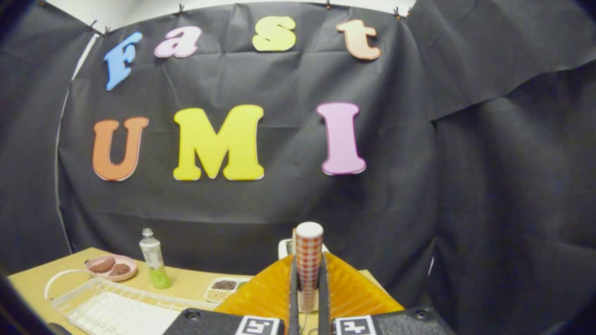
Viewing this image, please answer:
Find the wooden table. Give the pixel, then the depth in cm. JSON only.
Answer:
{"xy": [184, 281], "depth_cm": 56.2}

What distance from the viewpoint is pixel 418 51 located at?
84.0cm

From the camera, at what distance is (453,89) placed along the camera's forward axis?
2.148ft

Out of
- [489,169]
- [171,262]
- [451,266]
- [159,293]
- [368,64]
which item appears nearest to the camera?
[159,293]

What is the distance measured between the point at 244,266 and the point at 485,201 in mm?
871

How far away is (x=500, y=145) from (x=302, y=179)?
680 millimetres

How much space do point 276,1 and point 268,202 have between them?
1.155 meters

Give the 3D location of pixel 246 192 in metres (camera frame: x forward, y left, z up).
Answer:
(0.787, 0.182, -0.100)

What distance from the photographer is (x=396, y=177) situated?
81.8 centimetres

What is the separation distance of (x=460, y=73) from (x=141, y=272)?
4.527 feet

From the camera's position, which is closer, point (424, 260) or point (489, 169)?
point (489, 169)

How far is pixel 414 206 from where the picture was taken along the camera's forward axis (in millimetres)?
797

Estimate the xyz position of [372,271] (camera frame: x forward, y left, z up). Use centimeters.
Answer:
(78.3, -29.3, -48.0)

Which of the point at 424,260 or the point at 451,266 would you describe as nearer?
the point at 451,266

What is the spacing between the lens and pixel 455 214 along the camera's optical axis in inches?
26.31

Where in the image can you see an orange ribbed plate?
[357,292]

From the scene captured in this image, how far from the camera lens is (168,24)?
0.793 m

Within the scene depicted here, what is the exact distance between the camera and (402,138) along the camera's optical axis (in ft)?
2.739

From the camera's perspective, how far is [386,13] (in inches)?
36.12
